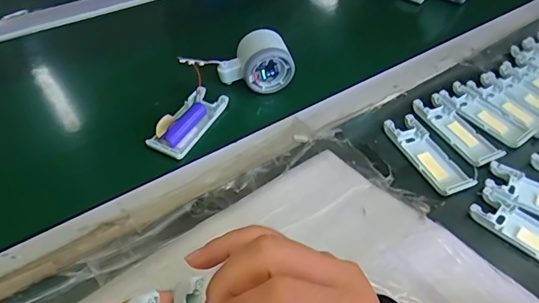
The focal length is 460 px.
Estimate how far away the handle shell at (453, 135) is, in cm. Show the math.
Endpoints: (417, 99), (490, 161)
Actual size ≈ 10.8 cm
Apparent size = √((490 - 417)² + (161 - 99)²) = 96 px
Distance = focal length × actual size / apparent size = 460 × 10.8 / 96 = 51.8 cm
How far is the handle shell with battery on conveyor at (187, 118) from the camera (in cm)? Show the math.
Endpoints: (222, 95), (164, 153)
Actual size ≈ 8.8 cm
Apparent size = √((222 - 164)² + (153 - 95)²) = 82 px
Distance = focal length × actual size / apparent size = 460 × 8.8 / 82 = 49.4 cm
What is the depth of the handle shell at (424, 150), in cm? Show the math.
Endpoints: (390, 119), (461, 191)
Actual size ≈ 10.7 cm
Apparent size = √((461 - 390)² + (191 - 119)²) = 101 px
Distance = focal length × actual size / apparent size = 460 × 10.7 / 101 = 48.7 cm
